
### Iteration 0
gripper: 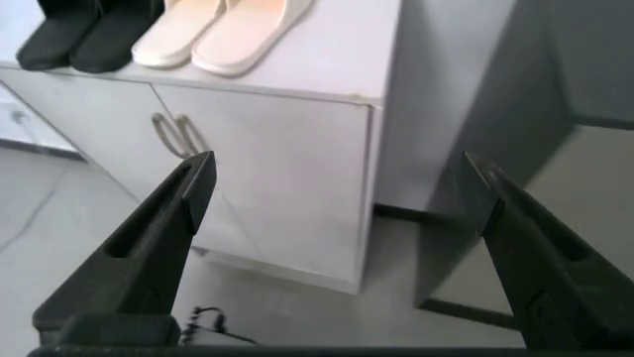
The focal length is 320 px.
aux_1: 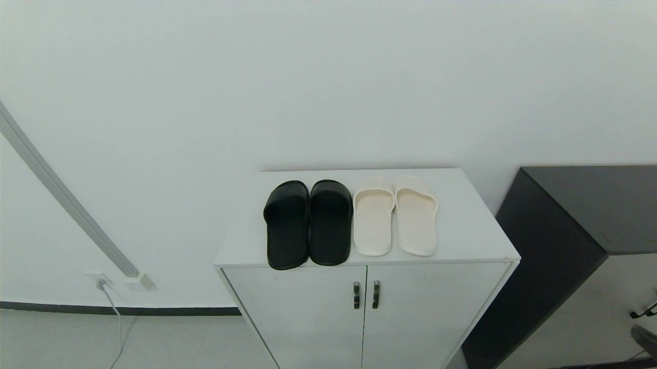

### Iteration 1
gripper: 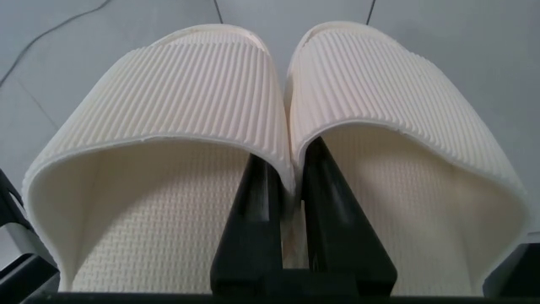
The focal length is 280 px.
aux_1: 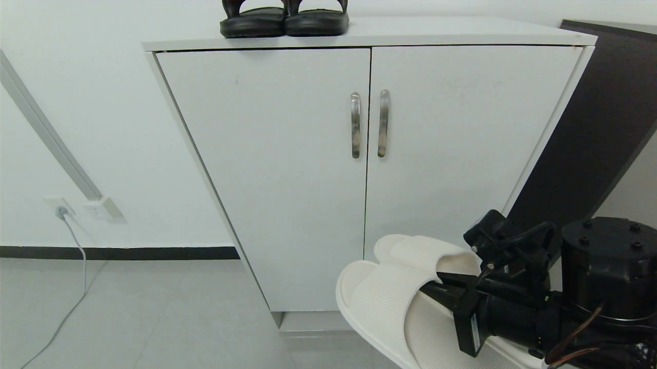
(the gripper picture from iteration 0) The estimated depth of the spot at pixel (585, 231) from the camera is 410 millimeters.
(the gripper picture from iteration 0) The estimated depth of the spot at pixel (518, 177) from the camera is 378 millimeters.
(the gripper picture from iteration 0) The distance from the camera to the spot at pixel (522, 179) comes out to 367 millimeters.
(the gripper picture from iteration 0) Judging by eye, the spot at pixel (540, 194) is 367 millimeters from the camera.
